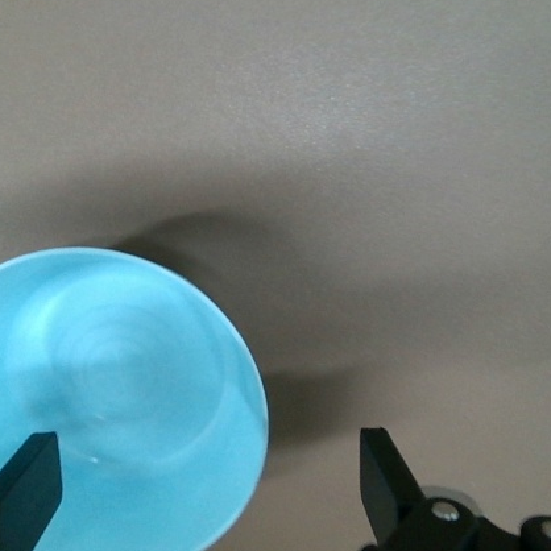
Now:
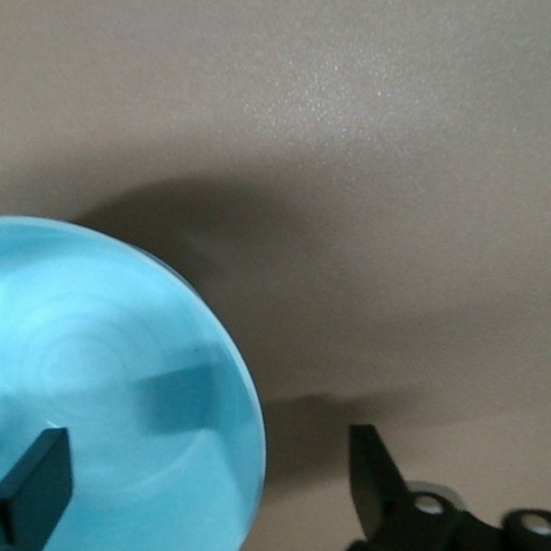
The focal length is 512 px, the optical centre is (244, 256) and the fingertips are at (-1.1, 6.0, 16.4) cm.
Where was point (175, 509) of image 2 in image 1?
[194, 478]
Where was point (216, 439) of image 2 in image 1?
[228, 419]
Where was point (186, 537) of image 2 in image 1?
[205, 496]
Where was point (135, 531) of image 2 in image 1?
[160, 498]
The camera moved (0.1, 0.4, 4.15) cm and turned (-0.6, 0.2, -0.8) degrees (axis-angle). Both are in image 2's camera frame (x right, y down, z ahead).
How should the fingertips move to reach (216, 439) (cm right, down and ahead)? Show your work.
Same point in image 1: (228, 419)
Lens distortion: small
Corrected for the turn = (228, 419) rotated by (0.6, -0.2, 0.8) degrees = (224, 413)
Parallax in y = 413 − 439 = -26 px
Pixels from centre = 413 − 256 = 157 px
Depth = (focal length × move down − pixels from centre × move ahead) / parallax = (512 × 0.4 − 157 × 4.15) / (-26) = (204.8 − 651.55) / (-26) = -446.75 / (-26) = 17.2 cm
Right of the camera = (x − centre x) × depth / focal length = (216 − 244) × 17.2 / 512 = -0.9 cm
Down from the camera = (y − centre y) × depth / focal length = (439 − 256) × 17.2 / 512 = 6.1 cm
Offset = (right, down, depth) − fingertips = (-0.9, 6.1, 17.2) − (-1.1, 6.0, 16.4) = (0.2, 0.1, 0.8) cm
Between the fingers? maybe
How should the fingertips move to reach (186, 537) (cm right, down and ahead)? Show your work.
Same point in image 1: (205, 496)
Lens distortion: small
Corrected for the turn = (205, 496) rotated by (0.6, -0.2, 0.8) degrees = (200, 489)
Parallax in y = 489 − 537 = -48 px
Pixels from centre = 489 − 256 = 233 px
Depth = (focal length × move down − pixels from centre × move ahead) / parallax = (512 × 0.4 − 233 × 4.15) / (-48) = (204.8 − 966.95) / (-48) = -762.15 / (-48) = 15.9 cm
Right of the camera = (x − centre x) × depth / focal length = (186 − 244) × 15.9 / 512 = -1.8 cm
Down from the camera = (y − centre y) × depth / focal length = (537 − 256) × 15.9 / 512 = 8.7 cm
Offset = (right, down, depth) − fingertips = (-1.8, 8.7, 15.9) − (-1.1, 6.0, 16.4) = (-0.7, 2.7, -0.5) cm
Between the fingers? no
